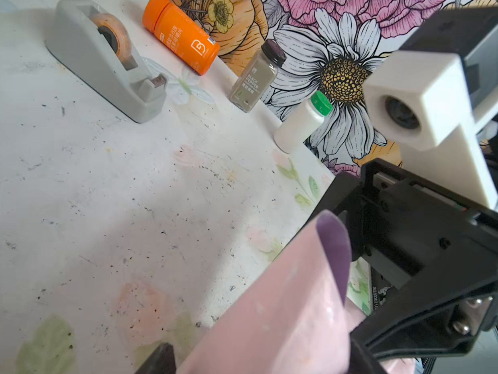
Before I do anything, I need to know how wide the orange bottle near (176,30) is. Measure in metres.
0.052 metres

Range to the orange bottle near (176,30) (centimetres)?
39.8 centimetres

